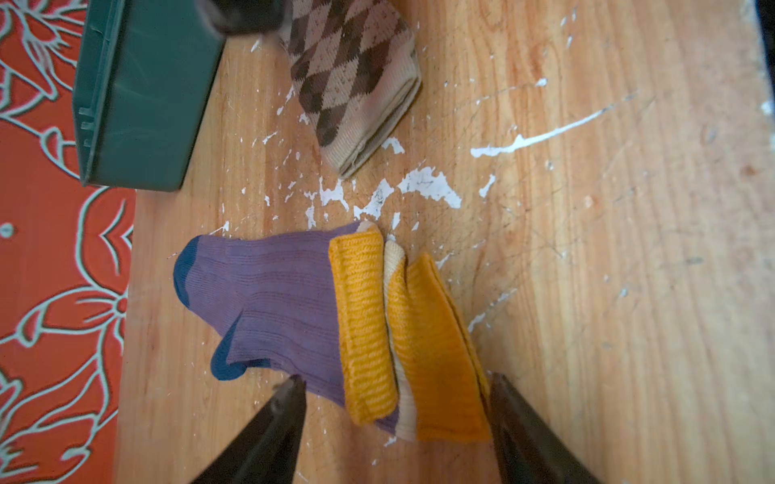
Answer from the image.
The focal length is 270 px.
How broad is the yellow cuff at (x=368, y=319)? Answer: 2.2 centimeters
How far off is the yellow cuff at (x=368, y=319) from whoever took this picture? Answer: 12.5 centimeters
